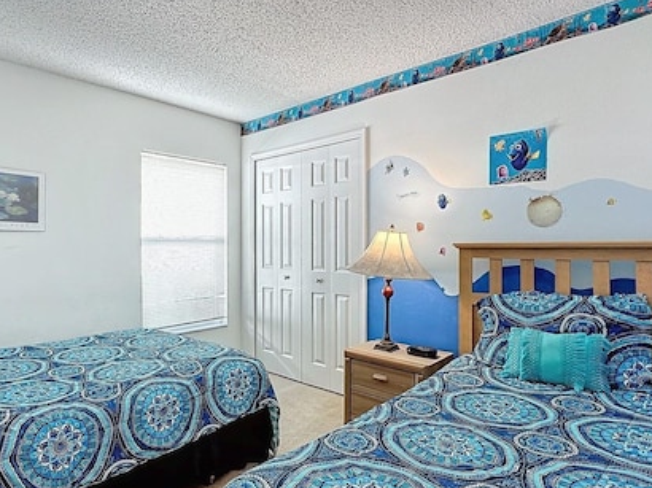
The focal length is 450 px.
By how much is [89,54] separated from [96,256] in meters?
1.42

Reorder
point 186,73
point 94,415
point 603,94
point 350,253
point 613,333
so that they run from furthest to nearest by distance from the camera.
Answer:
point 350,253 → point 186,73 → point 603,94 → point 613,333 → point 94,415

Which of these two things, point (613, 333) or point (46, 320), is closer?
point (613, 333)

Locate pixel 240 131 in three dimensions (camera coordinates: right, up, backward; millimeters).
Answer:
(-855, 1103, -4303)

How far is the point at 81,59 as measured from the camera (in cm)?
271

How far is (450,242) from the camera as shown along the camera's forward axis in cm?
305

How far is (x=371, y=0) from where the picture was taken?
2262 millimetres

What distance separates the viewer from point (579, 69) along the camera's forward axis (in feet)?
8.59

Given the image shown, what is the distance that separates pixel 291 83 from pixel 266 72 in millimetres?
290

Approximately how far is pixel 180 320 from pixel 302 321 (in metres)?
1.07

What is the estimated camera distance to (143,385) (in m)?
2.01

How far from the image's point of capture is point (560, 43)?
105 inches

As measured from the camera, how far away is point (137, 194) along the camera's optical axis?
343 centimetres

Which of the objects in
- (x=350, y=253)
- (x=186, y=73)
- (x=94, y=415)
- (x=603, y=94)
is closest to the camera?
(x=94, y=415)

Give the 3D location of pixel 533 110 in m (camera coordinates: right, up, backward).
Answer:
(1.16, 0.77, -2.76)

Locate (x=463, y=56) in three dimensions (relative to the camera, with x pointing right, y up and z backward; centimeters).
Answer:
(84, 119, -300)

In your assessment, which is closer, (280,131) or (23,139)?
(23,139)

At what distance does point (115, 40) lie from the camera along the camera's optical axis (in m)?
2.49

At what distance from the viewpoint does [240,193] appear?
170 inches

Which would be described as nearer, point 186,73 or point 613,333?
point 613,333

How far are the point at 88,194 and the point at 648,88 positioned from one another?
3.42m

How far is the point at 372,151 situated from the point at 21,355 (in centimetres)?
270

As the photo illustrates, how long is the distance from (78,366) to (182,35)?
6.32 ft
